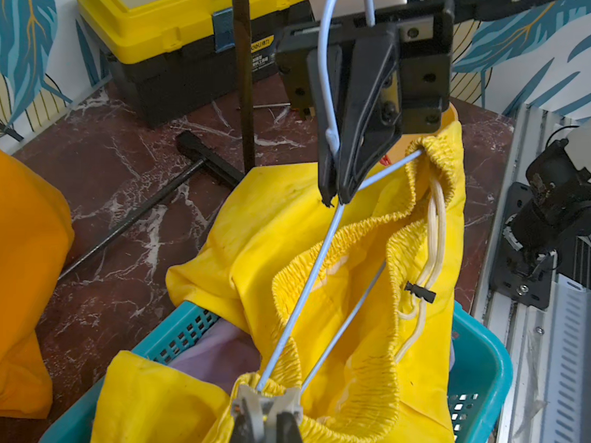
The distance from the camera to the grey clothespin at (264, 405) is 99 millimeters.
The teal basket at (481, 377) appears at a camera distance of 355 millimeters.
The range from the camera to pixel (270, 237) is 338 millimeters.
The range from the camera to pixel (4, 6) is 490 millimeters.
